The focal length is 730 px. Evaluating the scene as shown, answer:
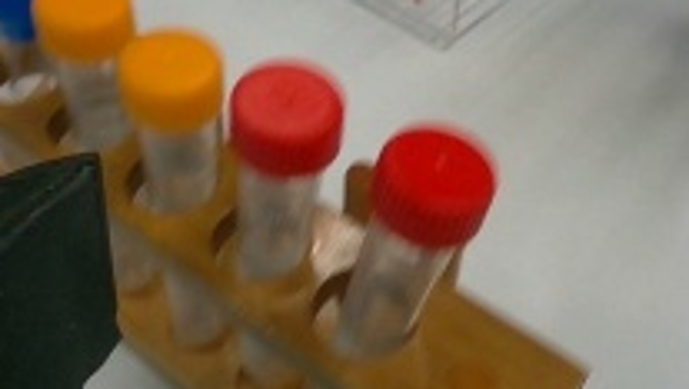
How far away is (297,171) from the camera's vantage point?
130 mm

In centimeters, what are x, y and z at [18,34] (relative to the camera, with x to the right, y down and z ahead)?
(-8.1, -4.0, 18.3)

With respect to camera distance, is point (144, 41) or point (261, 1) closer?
point (144, 41)

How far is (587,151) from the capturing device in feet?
1.00

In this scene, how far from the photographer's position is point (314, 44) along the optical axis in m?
0.35

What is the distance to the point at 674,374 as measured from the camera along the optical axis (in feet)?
0.79

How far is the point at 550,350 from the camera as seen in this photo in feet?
0.49

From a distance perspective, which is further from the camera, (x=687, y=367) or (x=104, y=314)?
(x=687, y=367)

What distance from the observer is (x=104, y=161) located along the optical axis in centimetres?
18.4

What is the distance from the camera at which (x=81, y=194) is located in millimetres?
79

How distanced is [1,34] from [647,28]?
1.005ft

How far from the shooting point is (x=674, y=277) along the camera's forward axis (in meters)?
0.26

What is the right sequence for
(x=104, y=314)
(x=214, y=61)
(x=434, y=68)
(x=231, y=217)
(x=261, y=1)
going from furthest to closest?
1. (x=261, y=1)
2. (x=434, y=68)
3. (x=231, y=217)
4. (x=214, y=61)
5. (x=104, y=314)

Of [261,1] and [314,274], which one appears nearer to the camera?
[314,274]

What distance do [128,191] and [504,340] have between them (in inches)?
3.76

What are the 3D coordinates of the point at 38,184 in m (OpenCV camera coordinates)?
(-0.032, -0.001, 0.077)

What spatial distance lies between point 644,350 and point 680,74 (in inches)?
6.24

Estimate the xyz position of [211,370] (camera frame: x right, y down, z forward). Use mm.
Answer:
(-40, 53, 224)

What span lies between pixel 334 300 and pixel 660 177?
18.9 centimetres

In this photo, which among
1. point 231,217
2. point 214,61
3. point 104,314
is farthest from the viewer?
point 231,217

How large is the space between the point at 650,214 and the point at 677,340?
5.7 centimetres

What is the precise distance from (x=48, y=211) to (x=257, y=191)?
6.4 cm

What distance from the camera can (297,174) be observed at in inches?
5.15
